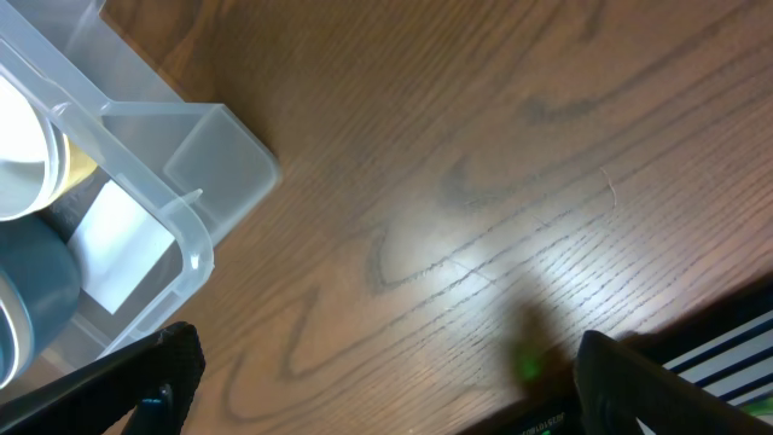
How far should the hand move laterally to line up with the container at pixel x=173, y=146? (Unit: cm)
Close to 16.0 centimetres to the left.
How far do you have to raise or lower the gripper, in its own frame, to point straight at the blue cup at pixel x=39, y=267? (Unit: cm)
The gripper should go 8.8 centimetres down.
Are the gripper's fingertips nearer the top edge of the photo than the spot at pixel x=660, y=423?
Yes.
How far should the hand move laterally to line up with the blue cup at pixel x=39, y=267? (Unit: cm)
Close to 26.5 centimetres to the left.
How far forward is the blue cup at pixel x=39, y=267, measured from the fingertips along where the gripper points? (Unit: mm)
About 180 millimetres, forward only.
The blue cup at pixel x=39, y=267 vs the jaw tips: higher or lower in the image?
In the image, the blue cup at pixel x=39, y=267 appears higher than the jaw tips.
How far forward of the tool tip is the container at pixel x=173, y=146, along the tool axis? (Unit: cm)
21.8 centimetres along the approach axis.
